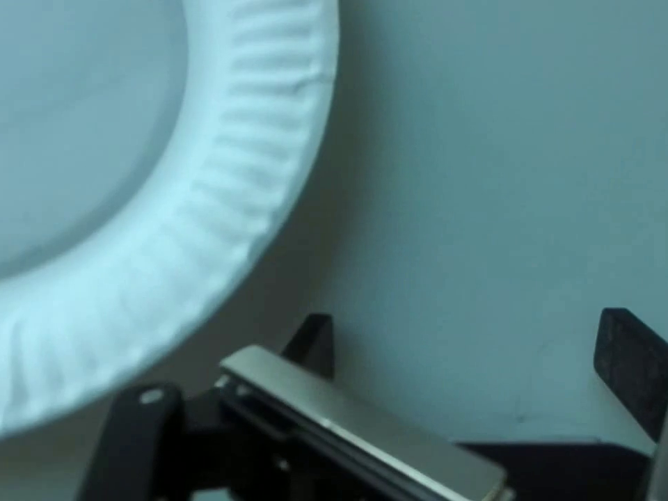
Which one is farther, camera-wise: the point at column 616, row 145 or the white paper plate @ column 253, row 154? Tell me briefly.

That would be the point at column 616, row 145.

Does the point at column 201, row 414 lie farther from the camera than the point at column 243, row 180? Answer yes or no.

no

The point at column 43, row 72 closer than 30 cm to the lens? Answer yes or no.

yes

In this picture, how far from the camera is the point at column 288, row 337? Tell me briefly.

Close to 15.8 cm.

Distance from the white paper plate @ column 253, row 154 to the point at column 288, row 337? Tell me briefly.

Around 5.6 cm, point to point.

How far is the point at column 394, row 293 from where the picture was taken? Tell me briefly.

Roughly 16.0 cm.

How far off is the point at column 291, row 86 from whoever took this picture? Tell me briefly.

14.1 cm, roughly.

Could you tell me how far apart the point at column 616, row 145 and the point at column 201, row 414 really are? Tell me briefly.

It comes to 15.2 cm.

